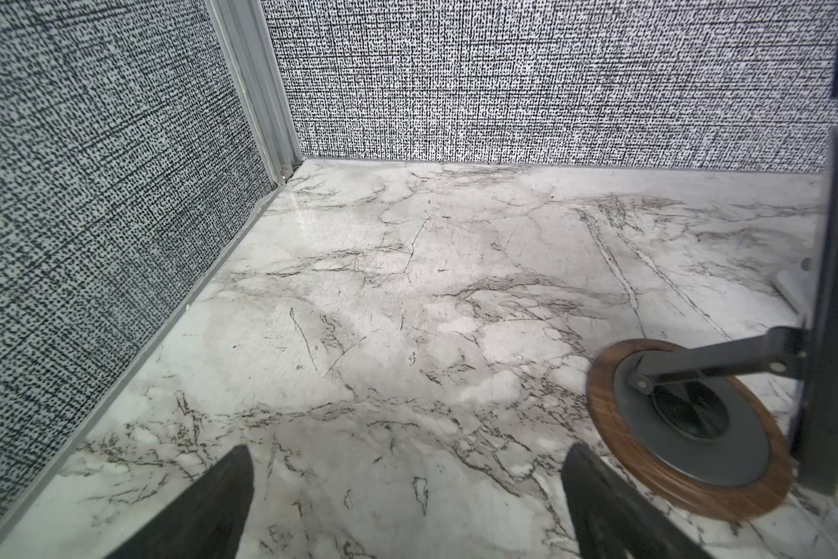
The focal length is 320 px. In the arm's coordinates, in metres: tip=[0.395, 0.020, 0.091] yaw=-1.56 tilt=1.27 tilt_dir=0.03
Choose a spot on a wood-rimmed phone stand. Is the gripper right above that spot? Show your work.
Wood-rimmed phone stand: pixel (692, 426)
Spot straight below the gripper: (411, 534)
Error right in the picture ≈ 0.151 m
Error up in the picture ≈ 0.039 m
Picture right, in the arm's axes = (cos(yaw), sin(yaw)) = (cos(-1.56), sin(-1.56)) = (0.011, -1.000)
Picture up, in the arm's axes = (-sin(yaw), cos(yaw)) = (1.000, 0.011)
Move = error right × picture right + error up × picture up = 0.151 × (0.011, -1.000) + 0.039 × (1.000, 0.011) = (0.041, -0.151) m
New position = tip + move = (0.395, 0.020) + (0.041, -0.151) = (0.436, -0.131) m
Distance to move = √(0.041² + (-0.151)²) = 0.156 m
Lined up (within 0.02 m)? 0.156 ≥ 0.02, so no
